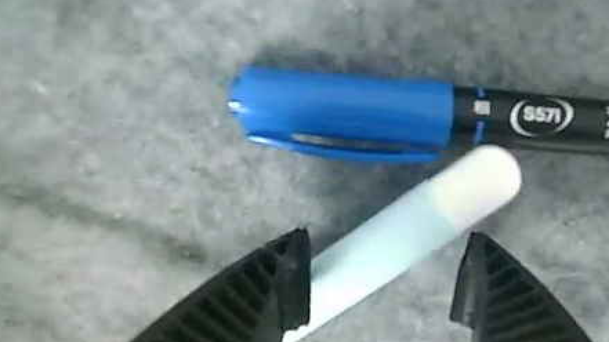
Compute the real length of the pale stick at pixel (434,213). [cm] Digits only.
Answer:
5.1
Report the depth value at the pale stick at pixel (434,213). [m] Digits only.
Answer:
0.121
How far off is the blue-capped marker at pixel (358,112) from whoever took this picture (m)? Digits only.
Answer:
0.119
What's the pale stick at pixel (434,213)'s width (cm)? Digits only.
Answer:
1.3
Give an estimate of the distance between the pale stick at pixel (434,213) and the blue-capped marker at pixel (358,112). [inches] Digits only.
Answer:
1.0
